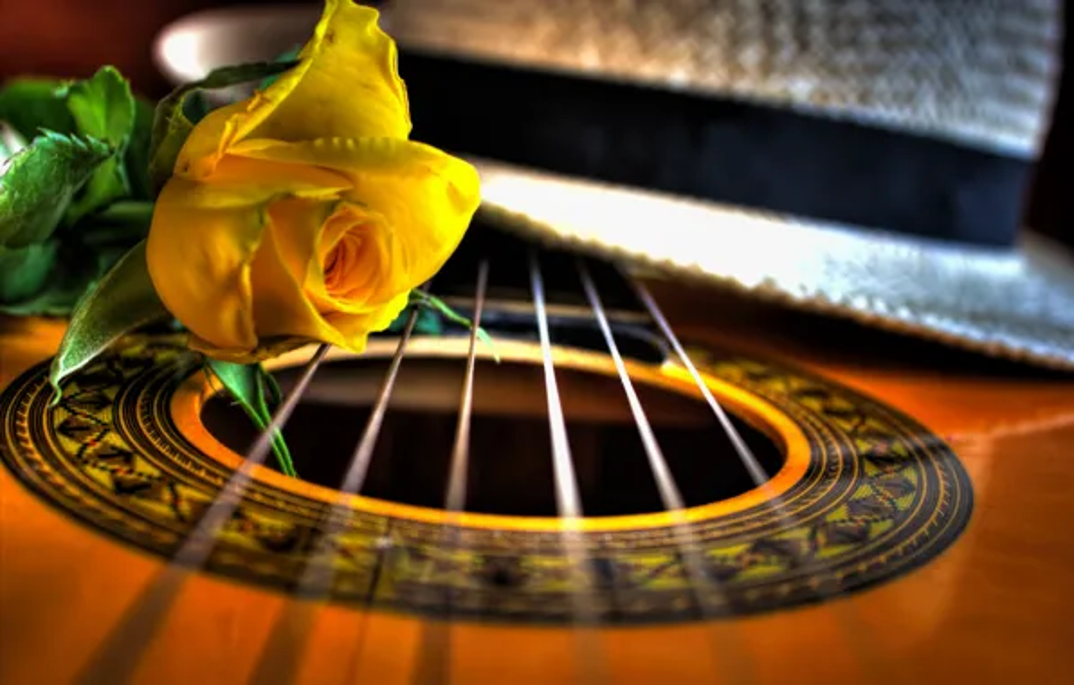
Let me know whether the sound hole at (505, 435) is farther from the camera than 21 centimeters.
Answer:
Yes.
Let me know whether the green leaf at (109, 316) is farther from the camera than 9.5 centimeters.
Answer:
Yes.
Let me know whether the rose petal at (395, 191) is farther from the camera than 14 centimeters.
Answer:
Yes.
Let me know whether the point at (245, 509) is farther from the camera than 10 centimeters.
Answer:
Yes.
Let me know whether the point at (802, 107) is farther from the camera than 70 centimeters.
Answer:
No.
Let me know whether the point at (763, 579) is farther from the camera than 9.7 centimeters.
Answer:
Yes.
